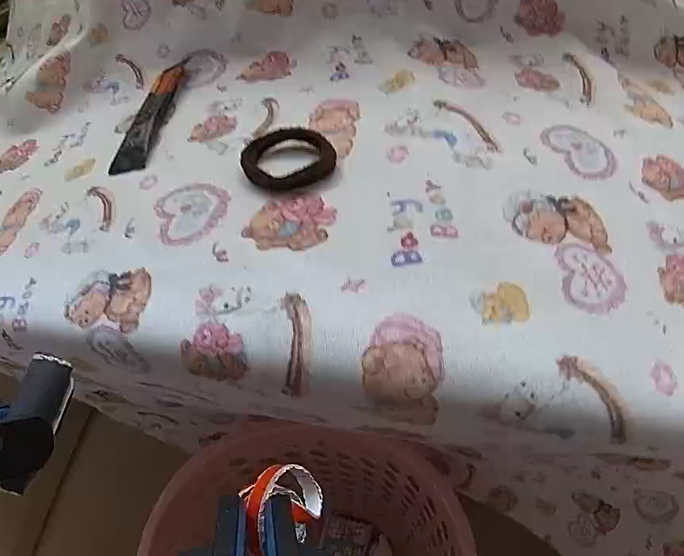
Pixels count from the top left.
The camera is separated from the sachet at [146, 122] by 23.0cm.
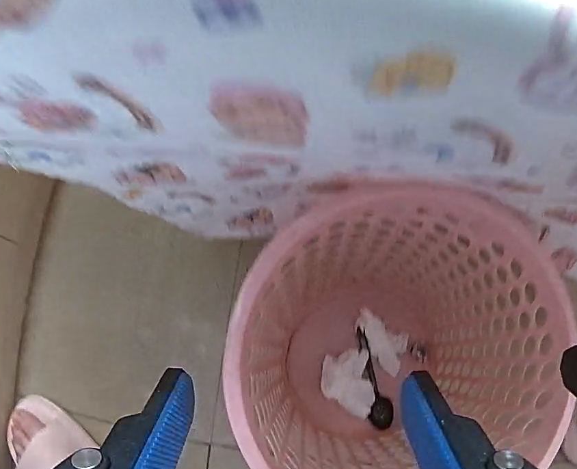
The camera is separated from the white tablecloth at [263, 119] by 9.9cm.
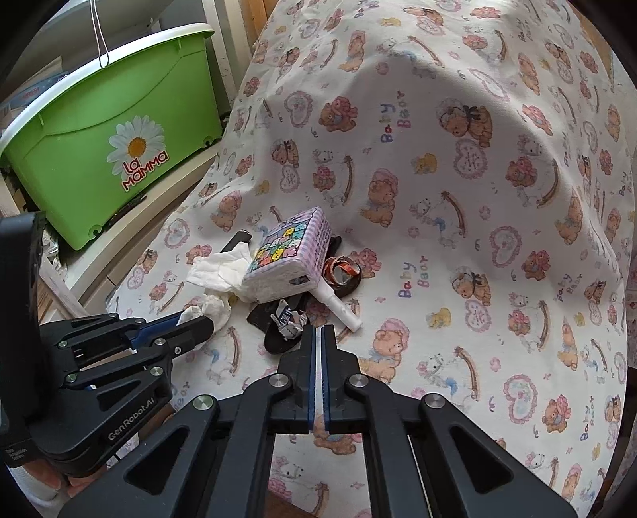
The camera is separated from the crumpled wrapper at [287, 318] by 16.4cm.
